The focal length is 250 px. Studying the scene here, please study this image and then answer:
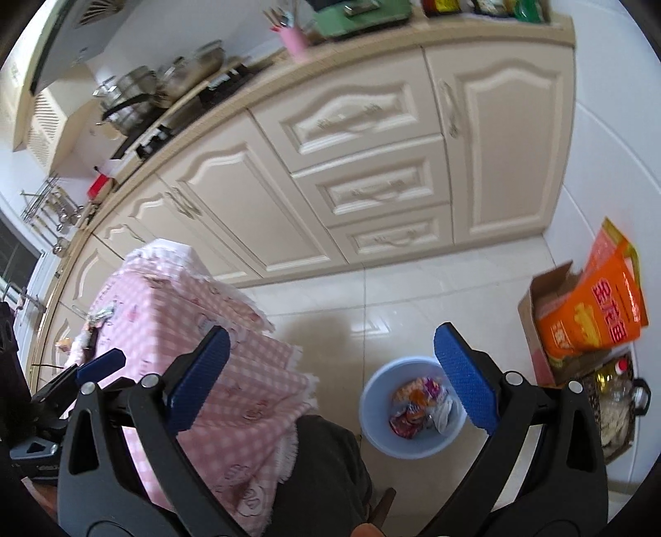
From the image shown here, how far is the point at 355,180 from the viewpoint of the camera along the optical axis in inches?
26.18

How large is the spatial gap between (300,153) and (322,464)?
0.651 metres

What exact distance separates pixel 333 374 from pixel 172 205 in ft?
2.752

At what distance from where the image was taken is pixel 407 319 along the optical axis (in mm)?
864

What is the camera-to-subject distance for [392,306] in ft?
3.011

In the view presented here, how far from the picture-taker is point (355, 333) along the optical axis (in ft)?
2.999

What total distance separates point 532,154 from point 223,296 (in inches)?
34.42

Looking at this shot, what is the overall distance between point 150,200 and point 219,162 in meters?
0.374

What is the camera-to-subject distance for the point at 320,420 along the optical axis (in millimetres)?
360

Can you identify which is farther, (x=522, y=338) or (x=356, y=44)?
(x=522, y=338)

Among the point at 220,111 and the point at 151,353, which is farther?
the point at 220,111

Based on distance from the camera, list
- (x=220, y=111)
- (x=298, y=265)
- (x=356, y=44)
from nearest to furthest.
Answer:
(x=356, y=44), (x=220, y=111), (x=298, y=265)

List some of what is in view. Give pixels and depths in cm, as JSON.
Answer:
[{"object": "blue bin", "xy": [379, 437], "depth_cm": 49.9}]

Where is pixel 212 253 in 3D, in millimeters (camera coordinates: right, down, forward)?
(-513, -4, 1007)

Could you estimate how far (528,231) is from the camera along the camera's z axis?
75.9 cm

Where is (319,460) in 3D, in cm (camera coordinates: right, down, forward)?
(-1.8, 30.1, 28.3)

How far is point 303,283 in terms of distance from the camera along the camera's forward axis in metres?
1.144

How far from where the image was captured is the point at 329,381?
83.9cm
